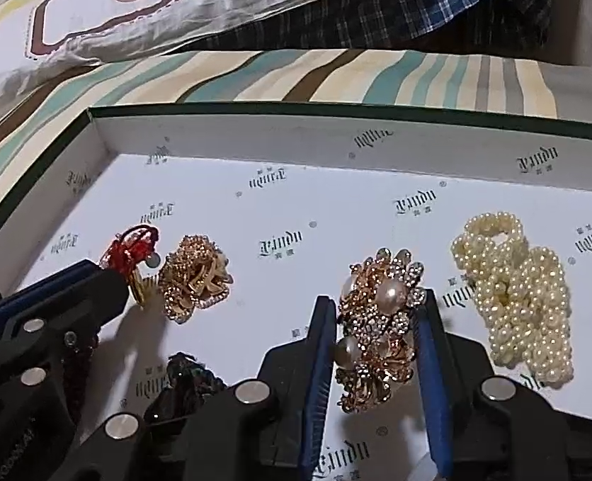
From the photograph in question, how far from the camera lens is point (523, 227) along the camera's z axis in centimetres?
15.7

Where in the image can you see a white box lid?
(400, 156)

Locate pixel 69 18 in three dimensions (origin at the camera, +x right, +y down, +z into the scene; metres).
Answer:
(-0.334, -0.294, 0.493)

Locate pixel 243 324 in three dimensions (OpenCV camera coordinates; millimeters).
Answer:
(-20, 32, 161)

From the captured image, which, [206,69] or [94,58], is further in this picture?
[94,58]

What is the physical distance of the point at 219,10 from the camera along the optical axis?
500mm

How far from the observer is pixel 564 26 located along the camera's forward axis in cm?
69.0

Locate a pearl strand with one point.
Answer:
[517, 283]

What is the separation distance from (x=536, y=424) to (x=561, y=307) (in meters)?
0.082

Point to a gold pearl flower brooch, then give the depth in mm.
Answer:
(377, 325), 113 mm

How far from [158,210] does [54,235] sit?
0.238 ft

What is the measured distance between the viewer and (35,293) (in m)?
0.131

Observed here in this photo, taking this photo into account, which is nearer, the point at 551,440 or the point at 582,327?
the point at 551,440

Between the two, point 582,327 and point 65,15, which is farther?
point 65,15

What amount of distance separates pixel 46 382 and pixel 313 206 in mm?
132

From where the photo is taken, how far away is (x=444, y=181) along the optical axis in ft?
0.597

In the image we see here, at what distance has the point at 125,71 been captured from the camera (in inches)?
14.92

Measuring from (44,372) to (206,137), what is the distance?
15.5 centimetres

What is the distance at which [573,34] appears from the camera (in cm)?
67.8

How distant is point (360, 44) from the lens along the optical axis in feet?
2.052
